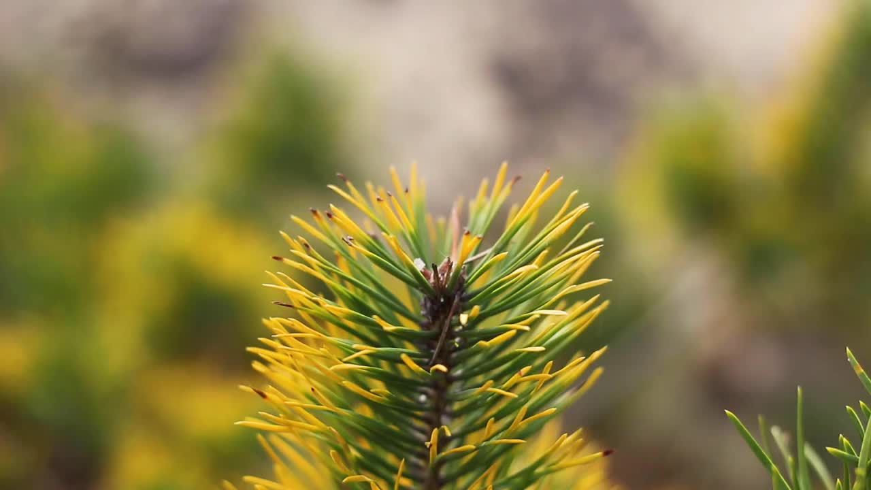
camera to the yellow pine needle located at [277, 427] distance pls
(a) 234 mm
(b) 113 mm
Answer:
a
